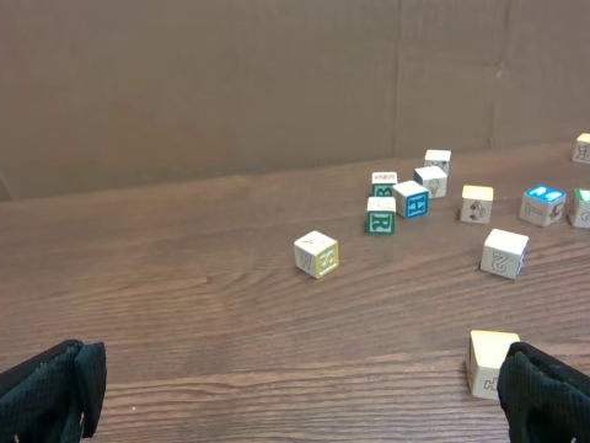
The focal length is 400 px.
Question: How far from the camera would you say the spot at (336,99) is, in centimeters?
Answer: 58 centimeters

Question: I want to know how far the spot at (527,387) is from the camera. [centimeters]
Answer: 8 centimeters

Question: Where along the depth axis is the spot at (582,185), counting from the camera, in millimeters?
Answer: 493 millimeters

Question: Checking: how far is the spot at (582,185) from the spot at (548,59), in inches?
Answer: 8 inches

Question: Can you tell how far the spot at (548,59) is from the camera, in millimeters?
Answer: 560 millimeters

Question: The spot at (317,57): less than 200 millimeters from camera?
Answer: nope

